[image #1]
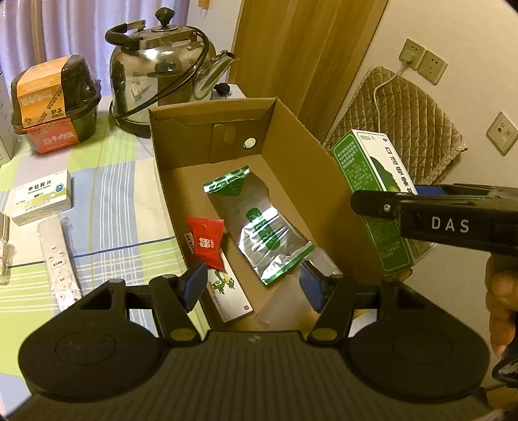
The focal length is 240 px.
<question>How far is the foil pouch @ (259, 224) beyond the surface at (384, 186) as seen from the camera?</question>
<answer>0.149 metres</answer>
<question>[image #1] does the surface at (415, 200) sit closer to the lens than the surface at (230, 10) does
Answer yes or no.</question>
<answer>yes</answer>
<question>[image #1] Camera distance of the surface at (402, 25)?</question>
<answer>0.515 metres</answer>
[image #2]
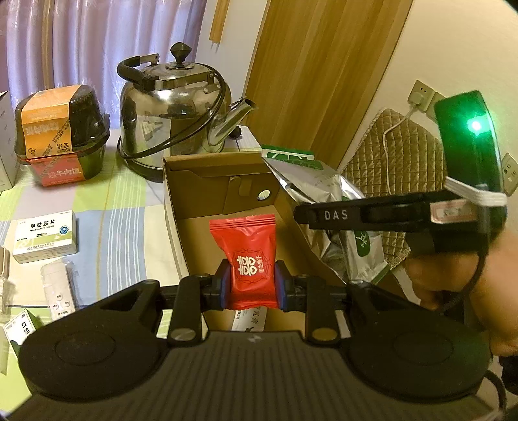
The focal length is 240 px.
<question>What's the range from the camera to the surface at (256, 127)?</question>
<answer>0.702 metres</answer>
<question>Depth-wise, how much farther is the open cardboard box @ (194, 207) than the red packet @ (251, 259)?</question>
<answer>0.234 metres</answer>
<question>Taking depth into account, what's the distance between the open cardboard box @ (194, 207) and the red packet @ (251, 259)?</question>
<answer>0.255 metres</answer>
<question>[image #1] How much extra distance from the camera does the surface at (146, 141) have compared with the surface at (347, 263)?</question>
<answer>0.121 metres</answer>
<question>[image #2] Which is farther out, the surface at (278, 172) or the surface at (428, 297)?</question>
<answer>the surface at (278, 172)</answer>
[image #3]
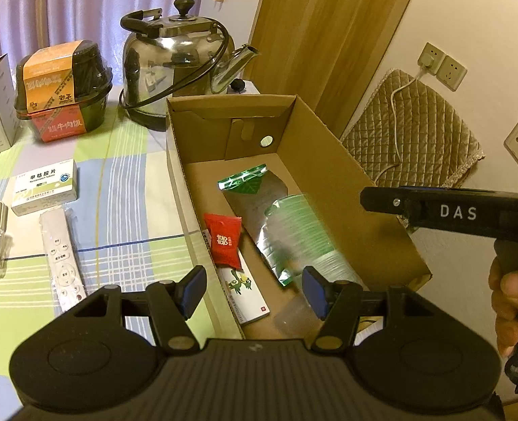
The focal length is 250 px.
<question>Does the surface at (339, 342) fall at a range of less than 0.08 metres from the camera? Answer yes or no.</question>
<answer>yes</answer>
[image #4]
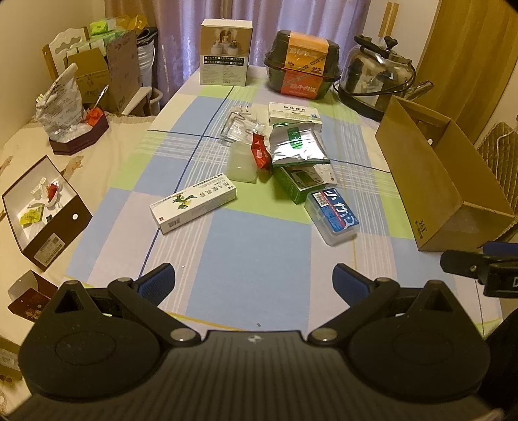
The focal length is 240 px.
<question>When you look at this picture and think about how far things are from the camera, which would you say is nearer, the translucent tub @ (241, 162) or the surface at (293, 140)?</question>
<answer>the surface at (293, 140)</answer>
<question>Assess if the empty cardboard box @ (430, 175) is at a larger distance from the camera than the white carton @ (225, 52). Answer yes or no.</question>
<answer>no</answer>
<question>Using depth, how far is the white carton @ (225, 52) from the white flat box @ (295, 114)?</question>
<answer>0.259 metres</answer>
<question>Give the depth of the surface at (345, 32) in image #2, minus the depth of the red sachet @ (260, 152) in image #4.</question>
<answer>0.149 metres</answer>
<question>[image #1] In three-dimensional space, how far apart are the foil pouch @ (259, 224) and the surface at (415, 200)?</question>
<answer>0.214 metres</answer>
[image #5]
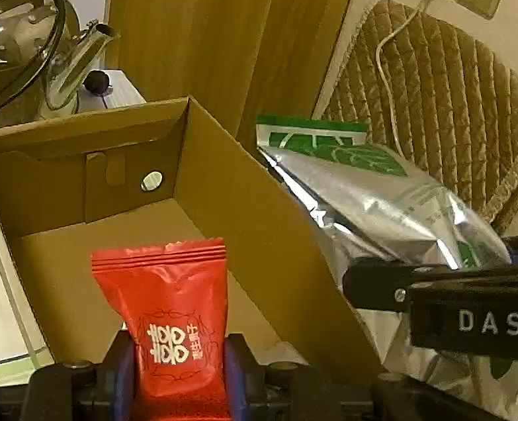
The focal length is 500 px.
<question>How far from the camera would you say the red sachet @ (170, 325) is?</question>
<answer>0.149 metres</answer>
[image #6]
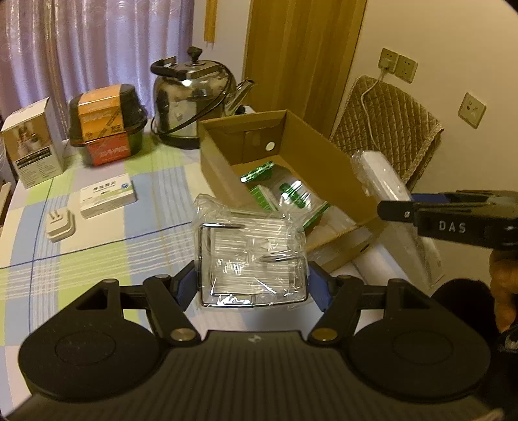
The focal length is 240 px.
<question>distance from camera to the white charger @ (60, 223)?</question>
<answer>0.353 metres</answer>
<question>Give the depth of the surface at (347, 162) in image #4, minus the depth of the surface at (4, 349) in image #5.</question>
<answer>0.116 metres</answer>
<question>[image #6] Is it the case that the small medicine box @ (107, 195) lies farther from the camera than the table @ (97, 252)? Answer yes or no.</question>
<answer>yes</answer>
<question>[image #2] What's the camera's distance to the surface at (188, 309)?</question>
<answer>0.075 metres</answer>
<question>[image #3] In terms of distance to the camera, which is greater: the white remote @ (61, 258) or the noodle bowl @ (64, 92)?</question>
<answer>the noodle bowl</answer>
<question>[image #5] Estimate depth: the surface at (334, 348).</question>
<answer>0.383 metres</answer>
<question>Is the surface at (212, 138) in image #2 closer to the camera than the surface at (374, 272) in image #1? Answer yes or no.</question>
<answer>no</answer>
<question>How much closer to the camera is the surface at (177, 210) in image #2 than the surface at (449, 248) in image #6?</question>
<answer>0.311 metres</answer>
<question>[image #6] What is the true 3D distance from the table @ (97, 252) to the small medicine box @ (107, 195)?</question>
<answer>0.126 metres</answer>
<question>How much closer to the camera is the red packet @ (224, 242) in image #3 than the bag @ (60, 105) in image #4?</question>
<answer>0.458 metres</answer>
